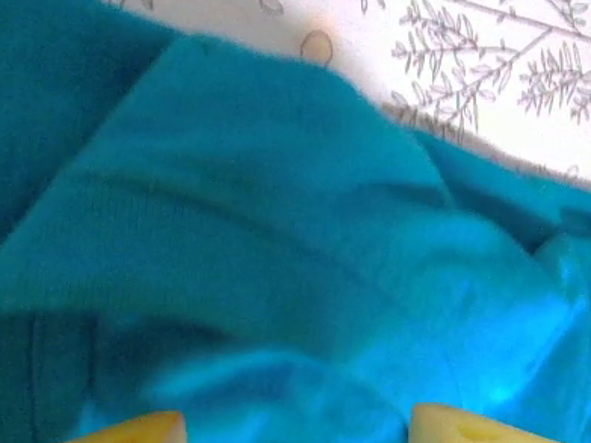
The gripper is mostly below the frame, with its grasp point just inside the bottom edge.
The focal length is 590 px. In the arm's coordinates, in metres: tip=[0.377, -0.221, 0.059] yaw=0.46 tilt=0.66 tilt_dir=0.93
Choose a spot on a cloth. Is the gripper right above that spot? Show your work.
Cloth: at (142, 216)
Going straight down, the gripper lands at: (237, 391)
Error right in the picture ≈ -0.019 m
Error up in the picture ≈ 0.036 m
Picture right, in the arm's axes = (cos(yaw), sin(yaw)) = (cos(0.46), sin(0.46)) = (0.896, 0.444)
Picture up, in the arm's axes = (-sin(yaw), cos(yaw)) = (-0.444, 0.896)
Move = error right * picture right + error up * picture up = -0.019 * (0.896, 0.444) + 0.036 * (-0.444, 0.896) = (-0.033, 0.024) m
New position = tip + move = (0.377, -0.221) + (-0.033, 0.024) = (0.344, -0.197) m
Distance to move = sqrt((-0.033)^2 + 0.024^2) = 0.041 m
Lined up (within 0.02 m)? 0.041 >= 0.02, so no
